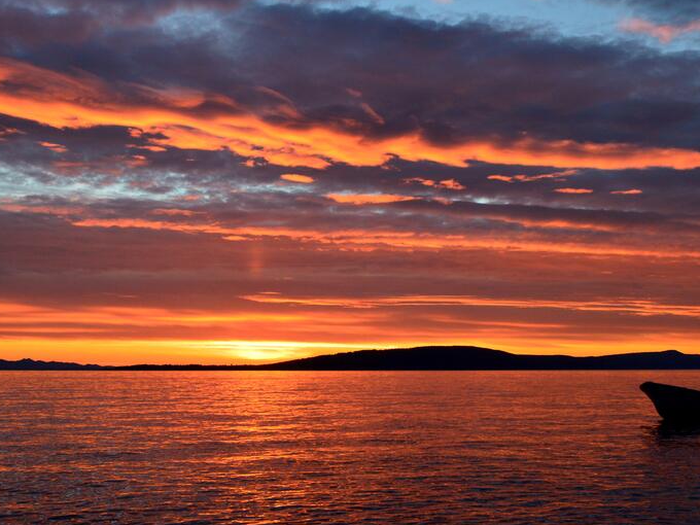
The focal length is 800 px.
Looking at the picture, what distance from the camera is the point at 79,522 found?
30.6 m

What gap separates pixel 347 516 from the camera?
3255 centimetres

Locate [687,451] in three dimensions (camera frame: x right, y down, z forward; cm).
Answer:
(2472, 1398, 5992)

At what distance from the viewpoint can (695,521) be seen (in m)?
32.4

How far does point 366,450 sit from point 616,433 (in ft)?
91.5

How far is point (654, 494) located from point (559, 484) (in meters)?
4.50

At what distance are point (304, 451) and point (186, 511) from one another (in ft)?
84.6

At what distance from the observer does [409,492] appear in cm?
3868

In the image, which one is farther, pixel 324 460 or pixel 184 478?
pixel 324 460

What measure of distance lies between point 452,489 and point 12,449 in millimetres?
35153

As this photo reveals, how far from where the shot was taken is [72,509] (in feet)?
110

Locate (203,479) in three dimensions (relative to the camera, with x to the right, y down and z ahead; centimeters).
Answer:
(-813, 1200, 4350)

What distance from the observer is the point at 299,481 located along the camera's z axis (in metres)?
43.4

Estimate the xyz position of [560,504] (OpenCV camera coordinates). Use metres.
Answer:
(9.09, 10.58, 35.08)

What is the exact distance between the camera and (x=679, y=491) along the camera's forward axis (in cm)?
4024

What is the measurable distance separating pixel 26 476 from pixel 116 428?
35.6 m

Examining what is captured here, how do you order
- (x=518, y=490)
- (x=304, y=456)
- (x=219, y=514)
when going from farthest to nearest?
(x=304, y=456) → (x=518, y=490) → (x=219, y=514)

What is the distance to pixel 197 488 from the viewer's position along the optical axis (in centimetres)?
4011

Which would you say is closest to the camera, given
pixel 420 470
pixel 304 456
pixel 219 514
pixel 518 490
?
pixel 219 514

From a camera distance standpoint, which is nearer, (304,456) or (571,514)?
(571,514)

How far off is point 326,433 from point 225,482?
108 ft

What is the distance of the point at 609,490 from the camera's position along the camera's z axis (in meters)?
39.8
